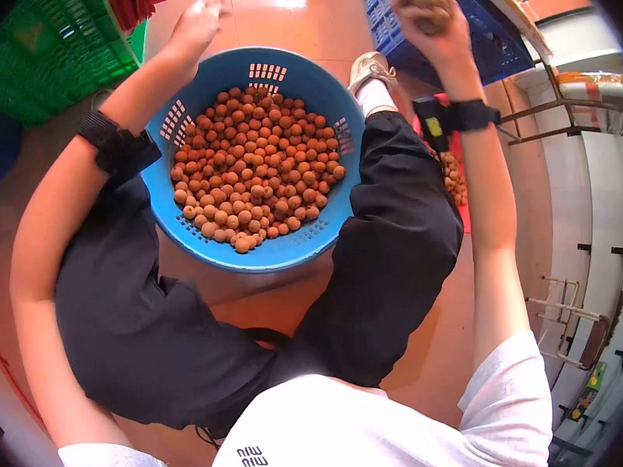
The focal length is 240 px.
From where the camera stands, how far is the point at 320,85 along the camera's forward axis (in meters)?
0.37

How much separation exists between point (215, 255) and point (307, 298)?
216 mm

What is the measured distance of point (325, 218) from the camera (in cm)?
41.6

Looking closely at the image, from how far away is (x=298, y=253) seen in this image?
14.47 inches

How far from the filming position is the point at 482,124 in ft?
0.64

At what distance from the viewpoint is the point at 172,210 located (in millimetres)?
323

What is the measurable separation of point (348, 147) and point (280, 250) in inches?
9.00

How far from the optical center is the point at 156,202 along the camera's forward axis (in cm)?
28.8

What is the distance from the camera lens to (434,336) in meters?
0.63

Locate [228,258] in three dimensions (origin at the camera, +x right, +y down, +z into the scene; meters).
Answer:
(-0.123, 0.037, 0.338)

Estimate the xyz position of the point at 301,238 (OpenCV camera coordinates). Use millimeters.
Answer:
(-16, 8, 400)

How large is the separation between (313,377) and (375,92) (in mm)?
497

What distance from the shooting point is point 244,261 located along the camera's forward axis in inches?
13.43

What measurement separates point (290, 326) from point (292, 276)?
10.3 cm

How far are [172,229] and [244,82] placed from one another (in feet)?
0.98

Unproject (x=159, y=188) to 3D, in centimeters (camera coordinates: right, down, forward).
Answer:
(-22.6, -6.7, 30.2)

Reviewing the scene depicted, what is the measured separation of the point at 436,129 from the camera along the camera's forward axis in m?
0.23
